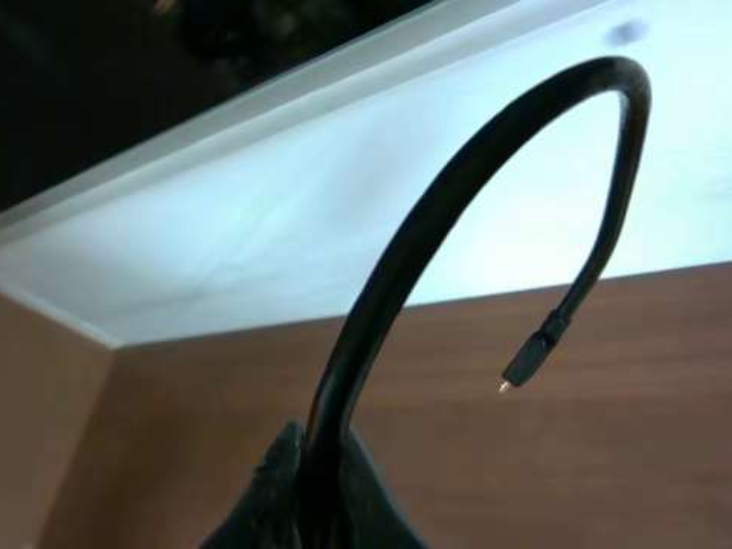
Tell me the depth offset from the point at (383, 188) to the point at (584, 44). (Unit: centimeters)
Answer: approximately -15.8 centimetres
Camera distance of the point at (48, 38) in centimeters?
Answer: approximately 50.2 centimetres
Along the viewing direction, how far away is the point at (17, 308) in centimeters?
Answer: approximately 90.5 centimetres
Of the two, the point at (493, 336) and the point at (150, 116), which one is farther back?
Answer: the point at (493, 336)
